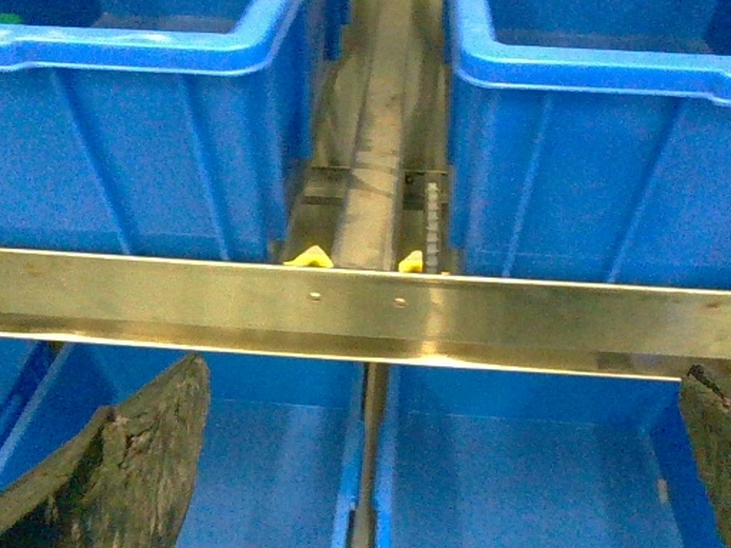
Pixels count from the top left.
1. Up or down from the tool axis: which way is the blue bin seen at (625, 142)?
down
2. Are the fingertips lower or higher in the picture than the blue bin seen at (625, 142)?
lower
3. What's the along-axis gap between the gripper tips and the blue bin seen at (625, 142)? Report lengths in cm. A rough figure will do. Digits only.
20
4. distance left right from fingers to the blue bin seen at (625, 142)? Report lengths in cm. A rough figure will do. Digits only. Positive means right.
11
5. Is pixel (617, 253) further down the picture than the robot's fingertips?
no
